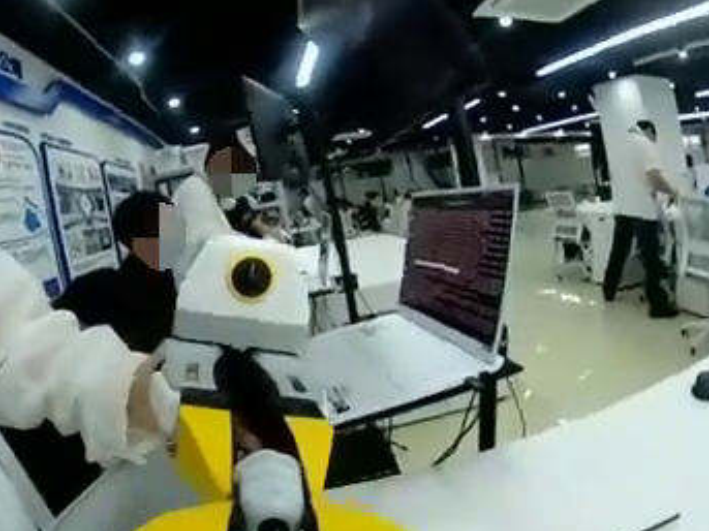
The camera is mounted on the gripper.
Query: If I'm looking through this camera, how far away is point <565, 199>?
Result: 4.18 m.
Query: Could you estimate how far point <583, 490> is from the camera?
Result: 0.47 m.
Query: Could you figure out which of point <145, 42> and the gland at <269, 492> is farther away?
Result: Point <145, 42>.
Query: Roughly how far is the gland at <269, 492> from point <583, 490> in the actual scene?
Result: 0.55 m.
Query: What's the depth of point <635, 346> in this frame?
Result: 2.46 m.
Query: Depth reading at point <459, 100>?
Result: 0.49 m.
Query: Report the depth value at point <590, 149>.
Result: 5.34 m.
